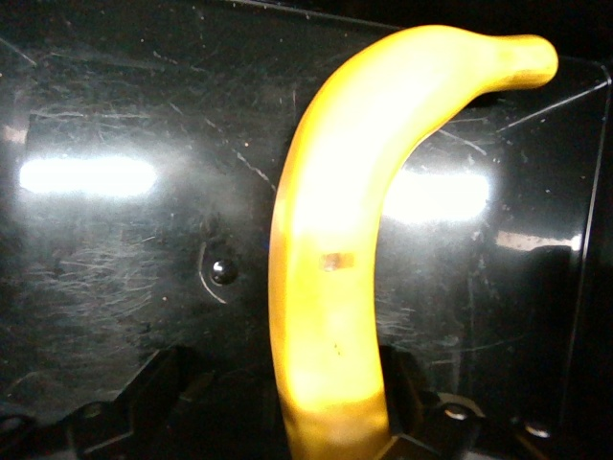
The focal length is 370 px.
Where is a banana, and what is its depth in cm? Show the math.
Location: (335, 288)
Edge pixels: (283, 414), (458, 28)
Size in the image = √((458 − 283)² + (414 − 28)²) = 424 px
Actual size ≈ 13.9 cm
Distance = focal length × actual size ÷ size in the image = 370 × 13.9 ÷ 424 = 12.1 cm
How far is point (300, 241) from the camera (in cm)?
11.2
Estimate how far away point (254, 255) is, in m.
0.15
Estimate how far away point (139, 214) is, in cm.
14.7
